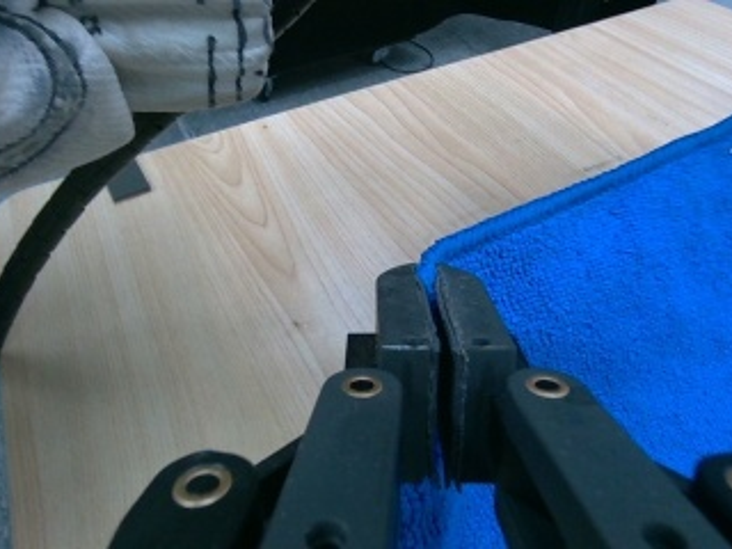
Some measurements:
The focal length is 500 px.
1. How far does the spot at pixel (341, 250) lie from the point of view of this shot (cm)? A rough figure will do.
25 centimeters
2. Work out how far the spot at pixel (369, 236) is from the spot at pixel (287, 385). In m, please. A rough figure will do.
0.09 meters
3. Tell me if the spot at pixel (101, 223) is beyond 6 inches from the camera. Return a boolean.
True
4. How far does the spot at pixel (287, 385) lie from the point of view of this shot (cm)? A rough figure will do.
20 centimeters
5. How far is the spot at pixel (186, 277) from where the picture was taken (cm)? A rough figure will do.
24 centimeters
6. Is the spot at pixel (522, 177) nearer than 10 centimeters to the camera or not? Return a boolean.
False
